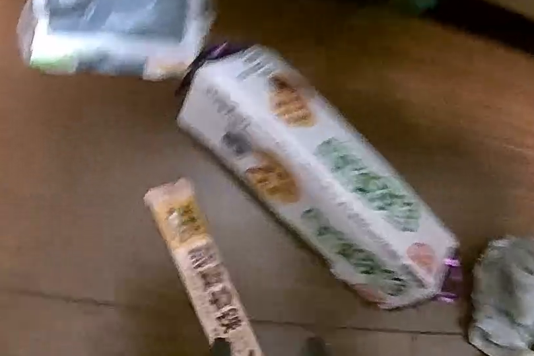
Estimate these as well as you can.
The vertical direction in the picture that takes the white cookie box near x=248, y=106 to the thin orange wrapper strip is down.
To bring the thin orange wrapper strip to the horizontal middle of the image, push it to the right.
